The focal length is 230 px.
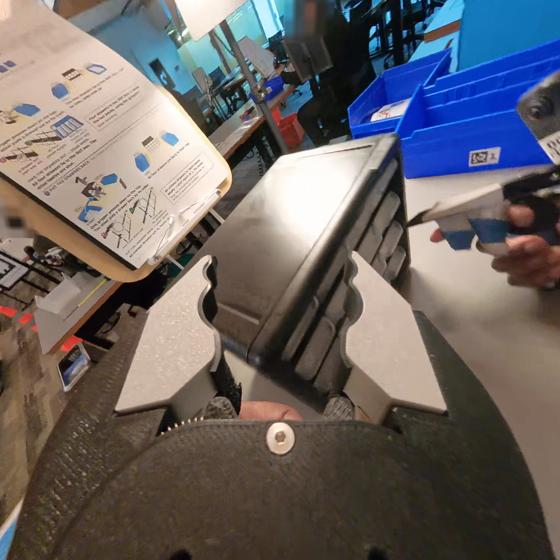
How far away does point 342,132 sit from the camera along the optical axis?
2382 millimetres

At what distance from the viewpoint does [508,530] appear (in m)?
0.042

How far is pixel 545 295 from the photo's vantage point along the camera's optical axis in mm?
280

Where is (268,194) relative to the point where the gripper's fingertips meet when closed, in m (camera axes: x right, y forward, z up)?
(-0.014, 0.126, 0.085)

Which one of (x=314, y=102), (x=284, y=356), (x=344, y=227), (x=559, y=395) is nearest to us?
(x=284, y=356)

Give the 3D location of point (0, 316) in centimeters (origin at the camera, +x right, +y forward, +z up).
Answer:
(-529.8, 444.8, -68.7)

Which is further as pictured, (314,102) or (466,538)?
(314,102)

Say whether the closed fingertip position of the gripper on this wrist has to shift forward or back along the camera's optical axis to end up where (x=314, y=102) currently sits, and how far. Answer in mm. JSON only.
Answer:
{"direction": "forward", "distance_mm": 2046}

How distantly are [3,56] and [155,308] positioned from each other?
0.605m

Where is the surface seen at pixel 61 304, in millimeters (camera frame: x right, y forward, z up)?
(-1394, 1496, -157)

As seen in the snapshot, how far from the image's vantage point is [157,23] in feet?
15.932

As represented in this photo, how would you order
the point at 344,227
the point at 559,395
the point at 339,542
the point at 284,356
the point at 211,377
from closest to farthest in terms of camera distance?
the point at 339,542 → the point at 211,377 → the point at 284,356 → the point at 344,227 → the point at 559,395

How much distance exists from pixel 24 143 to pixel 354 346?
0.543 meters

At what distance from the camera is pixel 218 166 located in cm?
51.6

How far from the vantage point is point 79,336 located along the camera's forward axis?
4.532 feet

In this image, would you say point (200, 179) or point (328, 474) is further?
point (200, 179)

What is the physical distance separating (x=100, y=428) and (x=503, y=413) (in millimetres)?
339

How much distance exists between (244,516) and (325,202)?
21.4 centimetres

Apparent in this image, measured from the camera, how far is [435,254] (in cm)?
37.5

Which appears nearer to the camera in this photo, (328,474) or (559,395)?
(328,474)

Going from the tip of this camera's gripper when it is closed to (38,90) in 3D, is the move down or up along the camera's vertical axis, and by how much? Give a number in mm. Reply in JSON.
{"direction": "up", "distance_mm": 284}

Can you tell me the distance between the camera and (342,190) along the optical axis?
8.51 inches

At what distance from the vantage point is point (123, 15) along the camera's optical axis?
4.504m

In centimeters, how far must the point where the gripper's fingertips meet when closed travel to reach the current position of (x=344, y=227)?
7.4

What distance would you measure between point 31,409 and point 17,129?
9.916 feet

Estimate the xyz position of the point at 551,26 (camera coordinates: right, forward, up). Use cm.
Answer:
(63.0, 54.5, 58.7)

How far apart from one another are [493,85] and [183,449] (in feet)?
2.462
